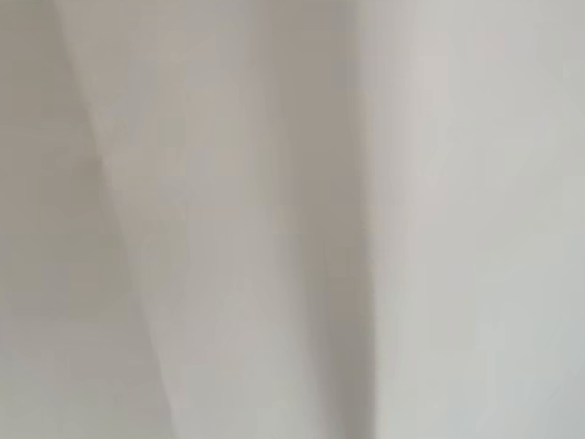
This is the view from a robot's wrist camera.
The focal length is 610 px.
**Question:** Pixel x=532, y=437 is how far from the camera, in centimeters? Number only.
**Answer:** 13.9

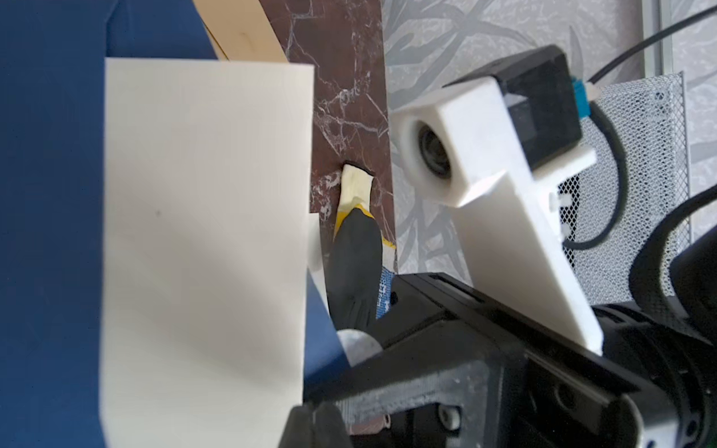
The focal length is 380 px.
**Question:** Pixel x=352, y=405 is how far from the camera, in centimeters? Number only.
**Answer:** 11.5

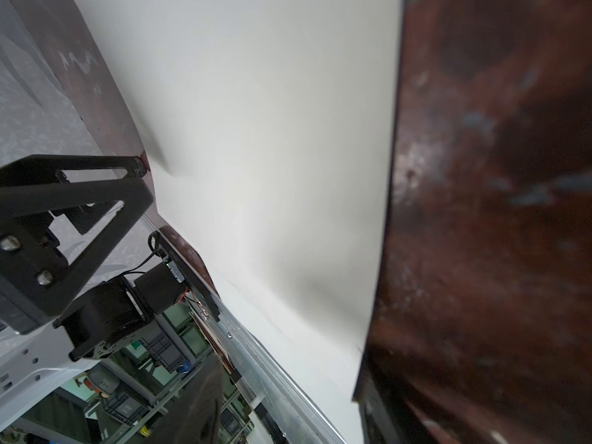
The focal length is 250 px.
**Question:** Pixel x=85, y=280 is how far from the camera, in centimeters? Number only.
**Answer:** 13.3

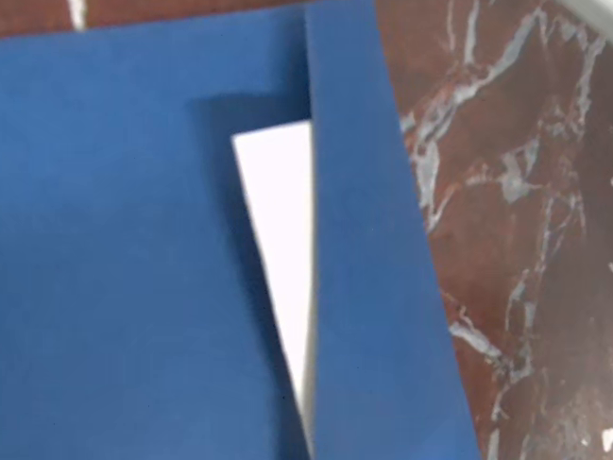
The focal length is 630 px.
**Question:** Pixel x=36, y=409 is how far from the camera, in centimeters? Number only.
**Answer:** 7.3

